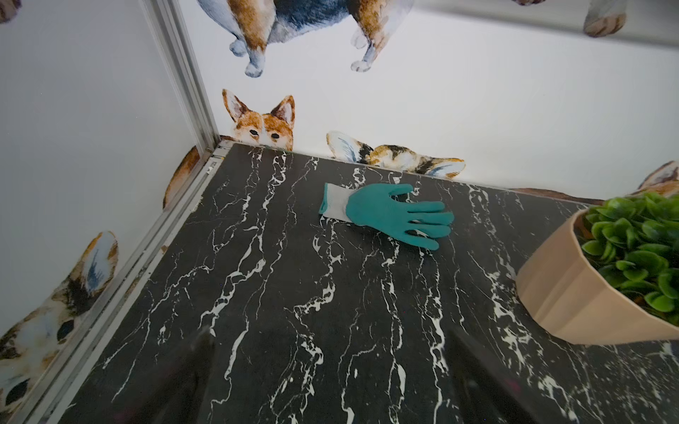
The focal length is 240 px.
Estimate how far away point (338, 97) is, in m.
0.444
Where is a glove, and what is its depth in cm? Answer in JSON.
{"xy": [364, 206], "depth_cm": 39.9}
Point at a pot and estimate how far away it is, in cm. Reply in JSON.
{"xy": [571, 301], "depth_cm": 26.7}
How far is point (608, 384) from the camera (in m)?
0.289
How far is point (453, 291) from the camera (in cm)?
34.5
